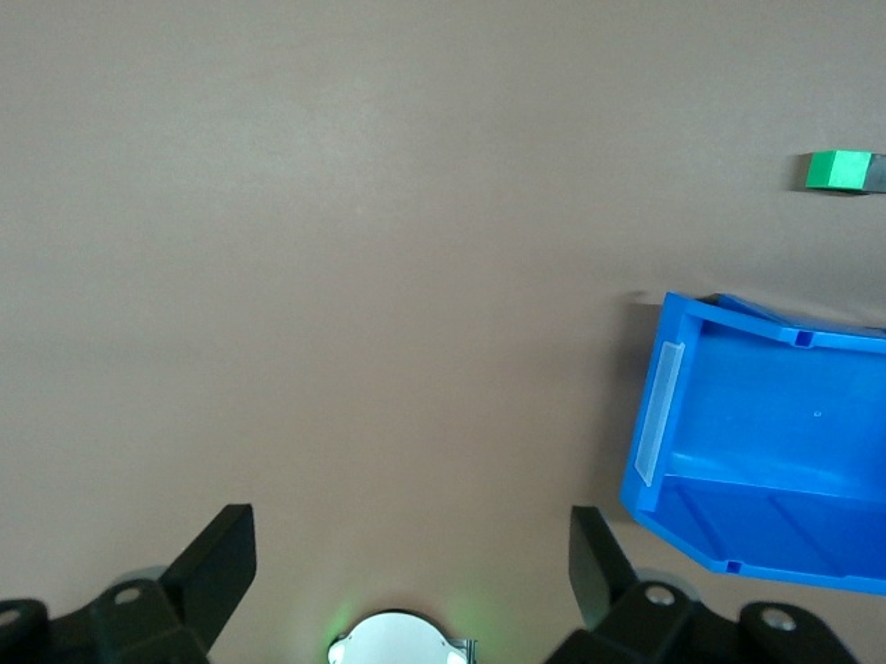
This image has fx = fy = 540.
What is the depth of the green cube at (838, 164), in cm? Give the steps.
Actual size ≈ 3.4 cm
Opposite edges: (837, 188), (840, 151)
Size in pixels = √((840 - 837)² + (188 - 151)²) = 37 px
Distance from the camera = focal length × actual size / size in pixels = 540 × 3.4 / 37 = 49.6 cm
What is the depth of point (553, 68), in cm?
52.9
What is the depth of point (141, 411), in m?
0.664
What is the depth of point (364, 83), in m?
0.546
